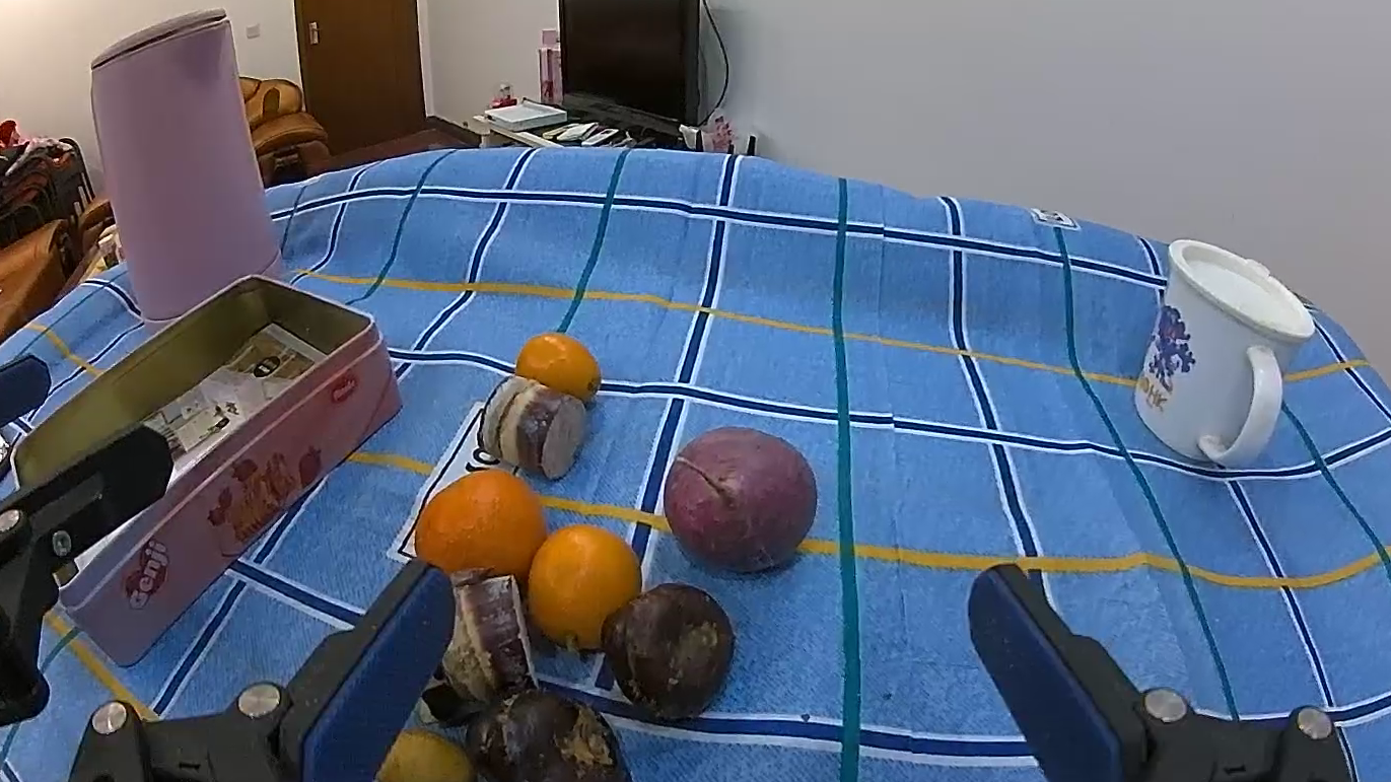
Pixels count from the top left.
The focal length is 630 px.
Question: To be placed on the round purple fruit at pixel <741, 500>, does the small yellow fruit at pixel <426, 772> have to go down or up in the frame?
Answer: up

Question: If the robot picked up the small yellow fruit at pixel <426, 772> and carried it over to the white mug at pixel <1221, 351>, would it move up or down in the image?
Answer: up

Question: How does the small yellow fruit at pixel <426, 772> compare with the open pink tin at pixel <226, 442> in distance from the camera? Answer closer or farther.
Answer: closer

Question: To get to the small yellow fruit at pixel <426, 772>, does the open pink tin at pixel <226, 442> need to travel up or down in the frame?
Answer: down

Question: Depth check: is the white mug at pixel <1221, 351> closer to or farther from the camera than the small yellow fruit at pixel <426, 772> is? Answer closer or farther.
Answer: farther

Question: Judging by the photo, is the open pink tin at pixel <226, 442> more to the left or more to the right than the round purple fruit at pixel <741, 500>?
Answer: left

